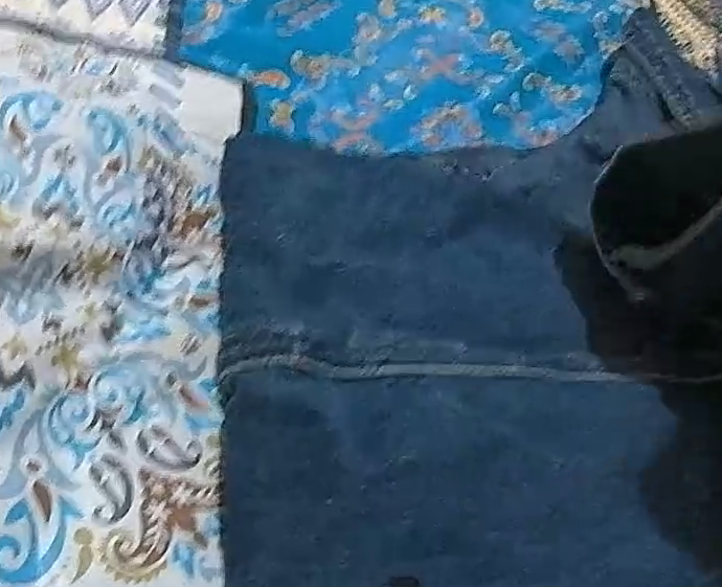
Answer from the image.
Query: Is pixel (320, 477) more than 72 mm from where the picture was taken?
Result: Yep.
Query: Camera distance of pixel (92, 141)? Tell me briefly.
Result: The picture puts pixel (92, 141) at a depth of 197 mm.
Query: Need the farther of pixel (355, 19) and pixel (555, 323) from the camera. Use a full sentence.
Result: Depth comparison of pixel (355, 19) and pixel (555, 323): the farther is pixel (355, 19).
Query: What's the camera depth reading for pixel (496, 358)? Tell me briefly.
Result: The scene depth at pixel (496, 358) is 191 mm.
